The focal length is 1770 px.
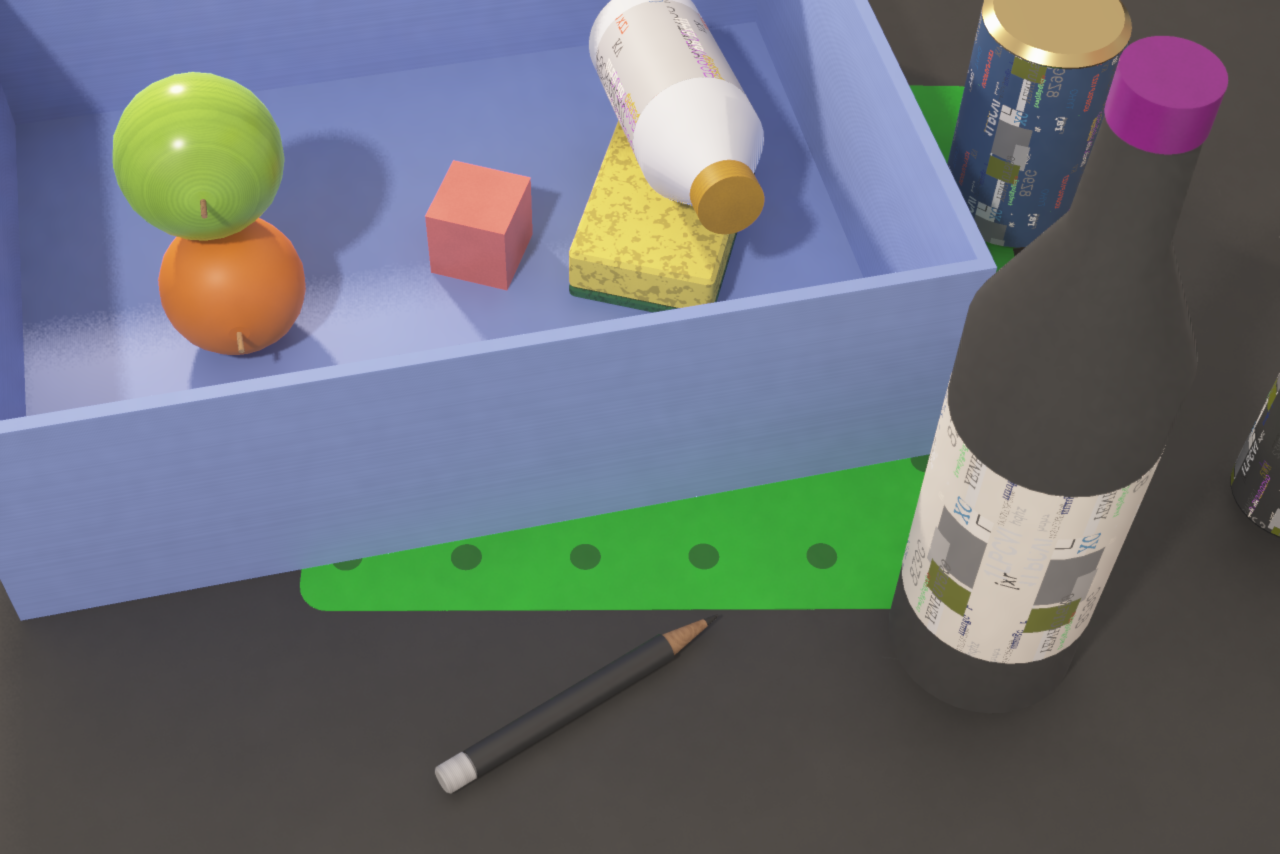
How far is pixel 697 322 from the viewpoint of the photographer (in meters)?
0.672

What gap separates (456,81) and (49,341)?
25.0cm

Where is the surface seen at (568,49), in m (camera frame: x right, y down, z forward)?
(-0.038, -0.200, 0.936)

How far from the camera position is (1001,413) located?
1.870ft

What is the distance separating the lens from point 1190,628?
0.732 m

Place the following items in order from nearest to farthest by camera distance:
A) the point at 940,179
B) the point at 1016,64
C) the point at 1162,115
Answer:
the point at 1162,115
the point at 940,179
the point at 1016,64

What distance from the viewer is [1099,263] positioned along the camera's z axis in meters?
0.531

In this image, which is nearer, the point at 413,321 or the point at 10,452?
the point at 10,452

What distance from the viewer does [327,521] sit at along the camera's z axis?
2.350 feet

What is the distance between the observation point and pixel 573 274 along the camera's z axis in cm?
81.7

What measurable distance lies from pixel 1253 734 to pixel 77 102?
62.8 cm

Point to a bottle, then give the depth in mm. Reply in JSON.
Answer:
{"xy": [681, 109], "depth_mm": 772}

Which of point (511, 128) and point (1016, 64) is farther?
point (511, 128)

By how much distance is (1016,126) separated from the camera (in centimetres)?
79.5

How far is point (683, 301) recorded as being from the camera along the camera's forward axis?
0.812 m

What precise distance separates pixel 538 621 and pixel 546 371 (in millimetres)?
114

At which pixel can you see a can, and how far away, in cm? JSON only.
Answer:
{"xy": [1033, 110], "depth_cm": 78.5}

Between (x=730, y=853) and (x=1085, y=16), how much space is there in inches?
15.53

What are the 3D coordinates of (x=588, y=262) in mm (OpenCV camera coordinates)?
(-24, -75, 808)
